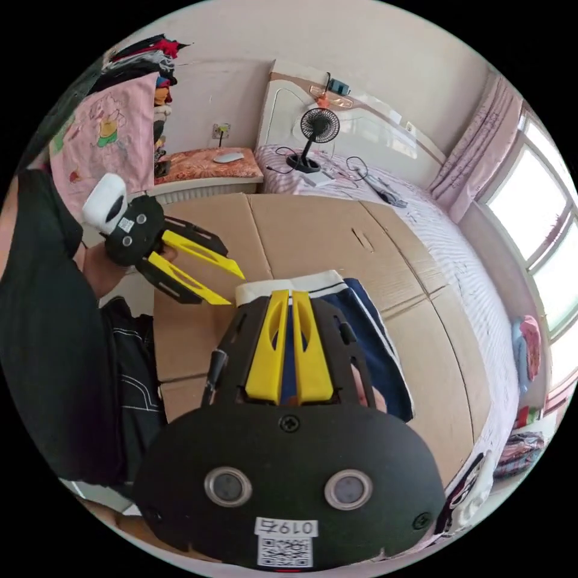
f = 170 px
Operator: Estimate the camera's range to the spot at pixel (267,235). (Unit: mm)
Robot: 503mm
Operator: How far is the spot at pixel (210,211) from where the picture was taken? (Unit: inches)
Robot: 20in
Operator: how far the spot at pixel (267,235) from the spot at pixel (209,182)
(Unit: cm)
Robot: 59cm
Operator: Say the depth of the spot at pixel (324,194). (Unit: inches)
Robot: 30in
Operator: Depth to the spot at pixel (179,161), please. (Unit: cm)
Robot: 74cm
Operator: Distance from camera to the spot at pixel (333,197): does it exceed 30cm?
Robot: yes
